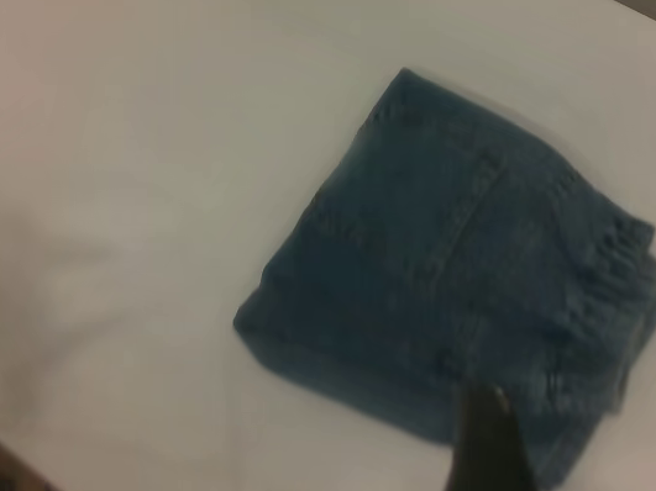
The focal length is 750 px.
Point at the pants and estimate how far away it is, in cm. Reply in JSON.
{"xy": [446, 286], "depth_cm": 55.9}
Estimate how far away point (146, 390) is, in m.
0.567
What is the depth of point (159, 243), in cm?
60.0
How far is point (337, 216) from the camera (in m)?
0.582
